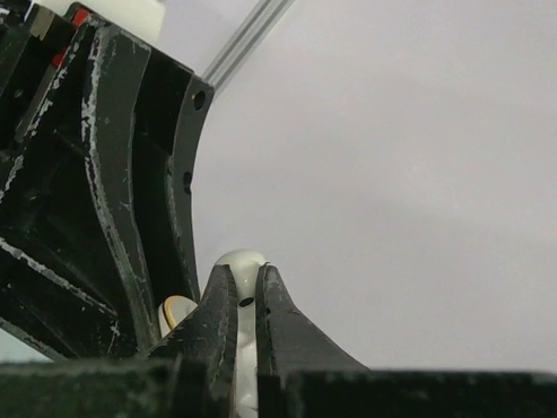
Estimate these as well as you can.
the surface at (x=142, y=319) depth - 144 millimeters
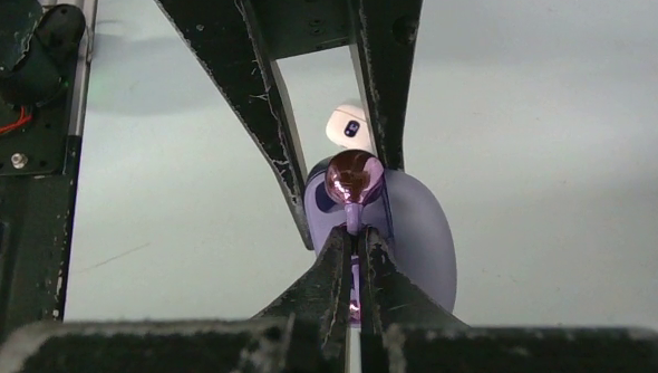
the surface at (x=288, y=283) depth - 453 millimeters
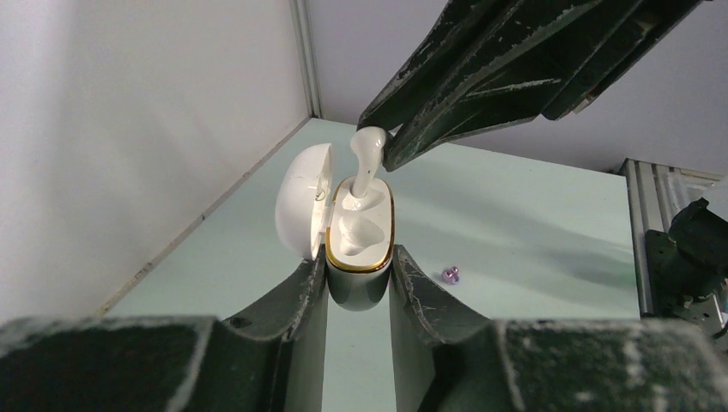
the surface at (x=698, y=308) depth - 486 millimeters
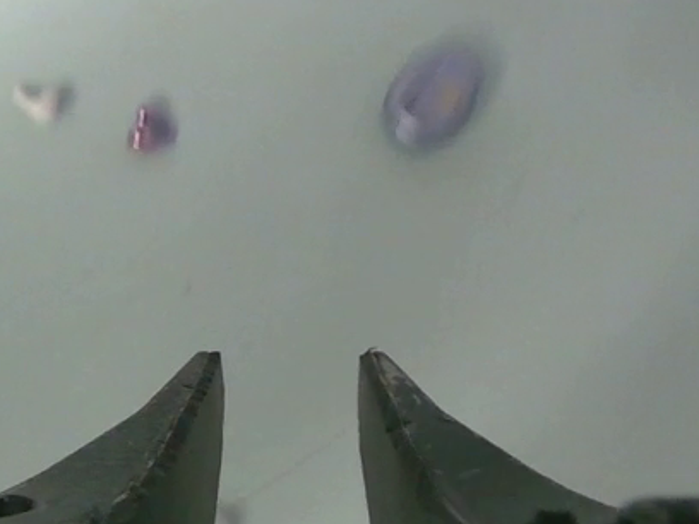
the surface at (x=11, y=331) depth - 415 millimeters
